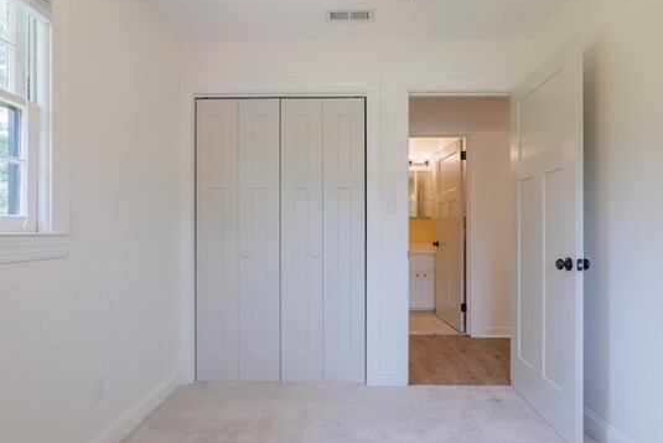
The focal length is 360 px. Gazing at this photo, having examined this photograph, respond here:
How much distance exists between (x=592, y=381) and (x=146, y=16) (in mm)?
3157

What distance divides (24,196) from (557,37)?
9.34 ft

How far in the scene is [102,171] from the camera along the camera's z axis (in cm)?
175

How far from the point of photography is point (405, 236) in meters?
2.47

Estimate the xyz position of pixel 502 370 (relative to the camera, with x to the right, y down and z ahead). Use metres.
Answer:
(1.31, 1.14, 2.72)

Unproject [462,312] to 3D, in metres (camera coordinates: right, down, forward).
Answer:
(1.37, 0.94, 3.73)

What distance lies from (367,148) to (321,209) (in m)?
0.52

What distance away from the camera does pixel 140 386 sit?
2021 millimetres

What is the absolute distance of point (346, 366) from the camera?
8.20ft

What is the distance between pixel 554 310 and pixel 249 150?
6.91 ft

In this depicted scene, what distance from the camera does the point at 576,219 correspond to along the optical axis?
1.72 meters

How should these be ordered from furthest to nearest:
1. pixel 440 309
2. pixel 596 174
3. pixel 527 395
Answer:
1. pixel 440 309
2. pixel 527 395
3. pixel 596 174

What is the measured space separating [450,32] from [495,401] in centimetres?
239

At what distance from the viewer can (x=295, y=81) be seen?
251 centimetres

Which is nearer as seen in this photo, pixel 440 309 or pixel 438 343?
pixel 438 343

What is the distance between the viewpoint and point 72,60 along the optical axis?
5.15ft

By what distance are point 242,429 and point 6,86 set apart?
72.6 inches

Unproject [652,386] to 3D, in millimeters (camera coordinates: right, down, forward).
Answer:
(1361, 699, 1498)

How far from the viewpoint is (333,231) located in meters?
2.52

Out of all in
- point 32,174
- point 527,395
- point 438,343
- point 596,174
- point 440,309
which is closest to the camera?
point 32,174

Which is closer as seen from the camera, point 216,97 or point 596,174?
point 596,174

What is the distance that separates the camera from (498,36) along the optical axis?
2.45 meters

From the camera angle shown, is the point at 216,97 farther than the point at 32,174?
Yes
